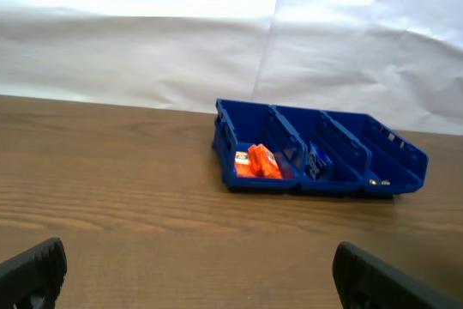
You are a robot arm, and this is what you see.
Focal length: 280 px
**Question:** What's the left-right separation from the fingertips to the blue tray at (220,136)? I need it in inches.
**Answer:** Just about 0.8 inches right.

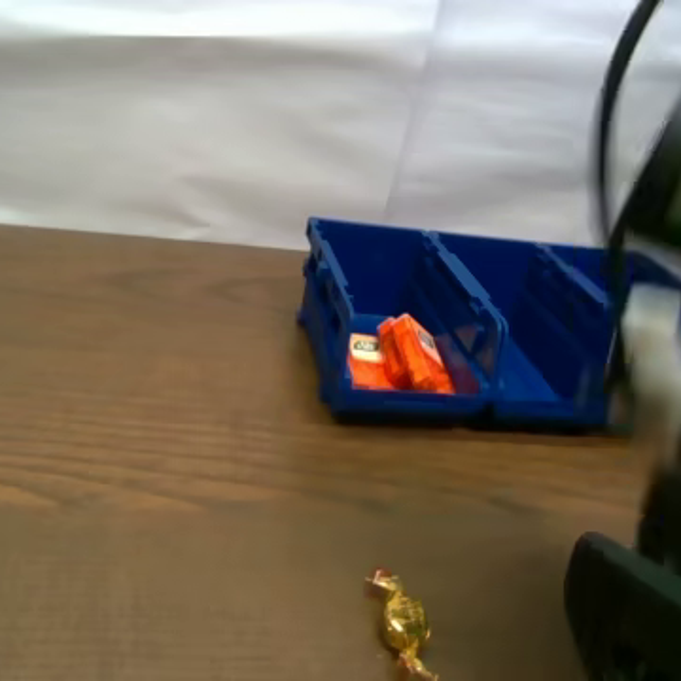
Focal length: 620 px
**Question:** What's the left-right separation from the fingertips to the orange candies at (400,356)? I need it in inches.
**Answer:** Just about 3.0 inches right.

